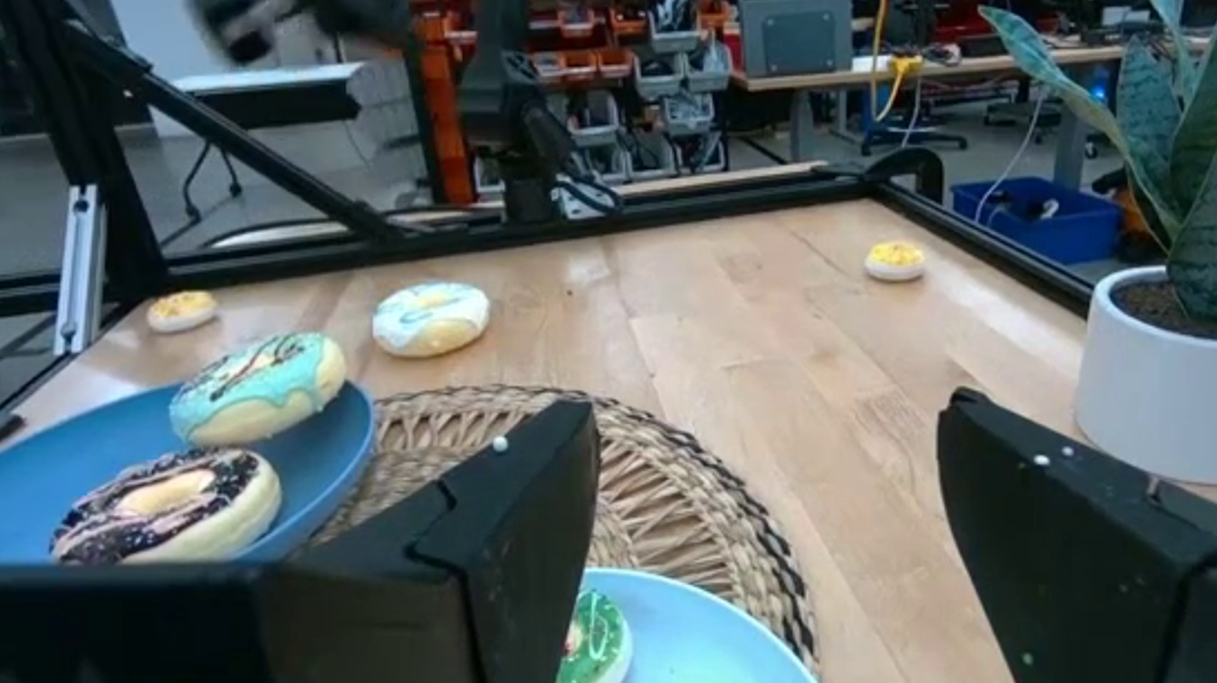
I'm wondering whether the cream donut near <434, 315> is less wide than 1.7 inches.
A) No
B) Yes

A

Can you tell me whether the plant pot or the cream donut near <434, 315> is closer to the camera?
A) the cream donut
B) the plant pot

B

What's the 3D distance the plant pot near <1189, 400> to the cream donut near <434, 315>?
A) 27 inches
B) 18 inches
C) 8 inches
D) 12 inches

B

